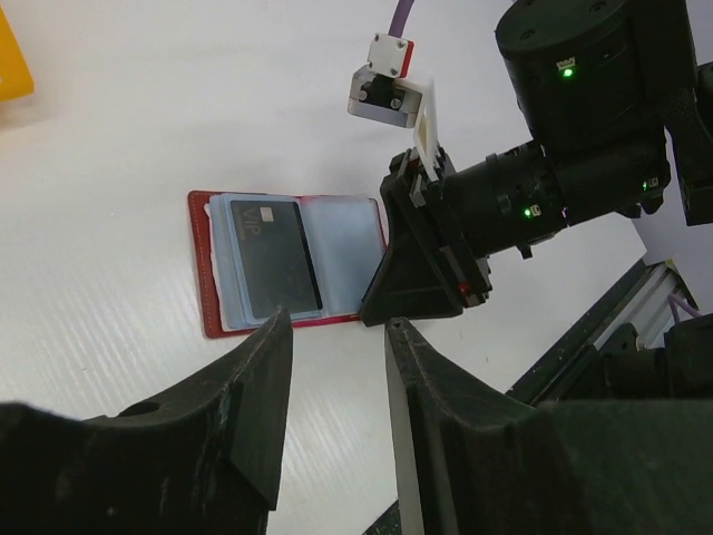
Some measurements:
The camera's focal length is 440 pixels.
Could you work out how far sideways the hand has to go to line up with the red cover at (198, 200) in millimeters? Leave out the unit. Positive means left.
104
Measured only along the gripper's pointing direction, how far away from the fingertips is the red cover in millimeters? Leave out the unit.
150
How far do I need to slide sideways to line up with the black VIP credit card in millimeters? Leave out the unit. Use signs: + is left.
50
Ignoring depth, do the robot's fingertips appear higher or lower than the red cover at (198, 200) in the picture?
lower
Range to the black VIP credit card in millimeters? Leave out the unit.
304
